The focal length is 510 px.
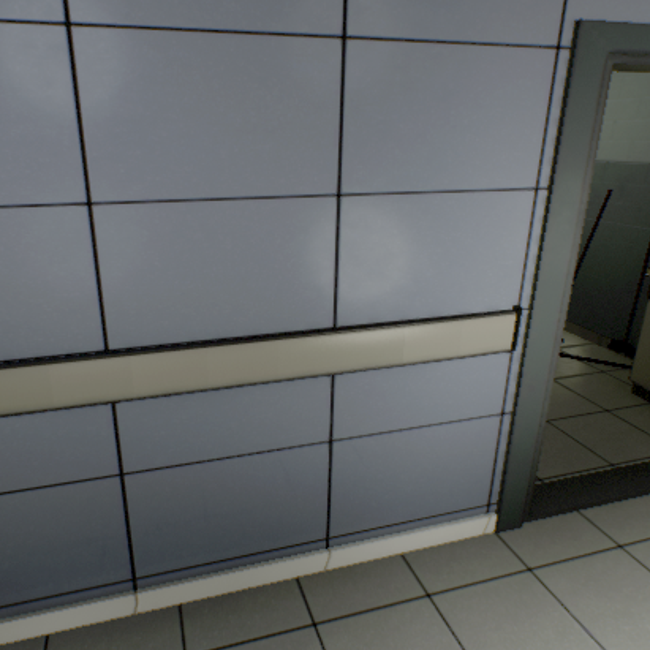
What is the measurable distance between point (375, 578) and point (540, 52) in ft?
7.11

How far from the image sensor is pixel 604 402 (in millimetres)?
3883

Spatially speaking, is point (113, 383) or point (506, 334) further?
point (506, 334)

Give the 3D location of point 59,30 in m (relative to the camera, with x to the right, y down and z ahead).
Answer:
(-0.73, -0.81, 1.29)

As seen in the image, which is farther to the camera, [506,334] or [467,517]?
[467,517]

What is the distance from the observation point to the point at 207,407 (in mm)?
1837

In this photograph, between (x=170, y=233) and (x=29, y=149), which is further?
(x=170, y=233)

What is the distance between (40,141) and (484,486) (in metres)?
2.30

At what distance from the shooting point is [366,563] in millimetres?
2337

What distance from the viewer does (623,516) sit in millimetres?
2749

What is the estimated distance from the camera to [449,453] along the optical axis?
7.67ft

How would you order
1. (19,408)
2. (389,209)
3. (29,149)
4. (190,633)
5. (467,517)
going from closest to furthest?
(29,149), (19,408), (389,209), (190,633), (467,517)

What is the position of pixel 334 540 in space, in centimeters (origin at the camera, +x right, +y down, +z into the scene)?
(3, 94, 227)

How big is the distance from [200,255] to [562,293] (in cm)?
150

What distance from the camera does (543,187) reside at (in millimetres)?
2032

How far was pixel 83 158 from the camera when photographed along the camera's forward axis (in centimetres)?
141

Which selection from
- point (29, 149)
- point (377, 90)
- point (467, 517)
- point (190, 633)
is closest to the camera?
point (29, 149)

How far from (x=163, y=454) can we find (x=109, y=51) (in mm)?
1346

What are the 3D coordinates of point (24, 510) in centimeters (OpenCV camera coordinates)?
(-107, 65, 172)

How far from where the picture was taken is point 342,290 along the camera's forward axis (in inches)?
73.7

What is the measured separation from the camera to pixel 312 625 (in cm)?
203

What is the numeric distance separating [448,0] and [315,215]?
807 millimetres

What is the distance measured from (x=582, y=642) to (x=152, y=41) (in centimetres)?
257
